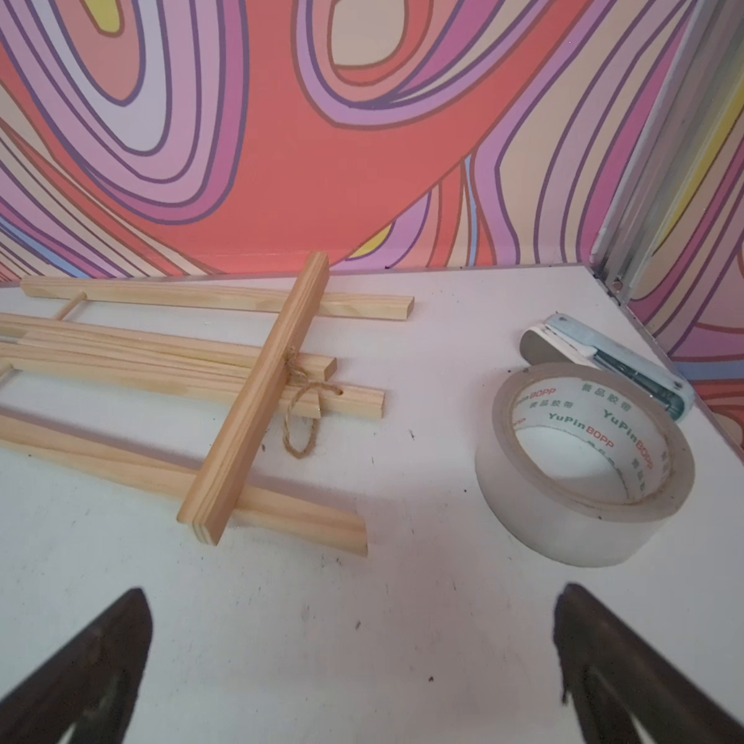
Prompt: What about the tape roll, within 400 millimetres of the jaw tips?
Response: yes

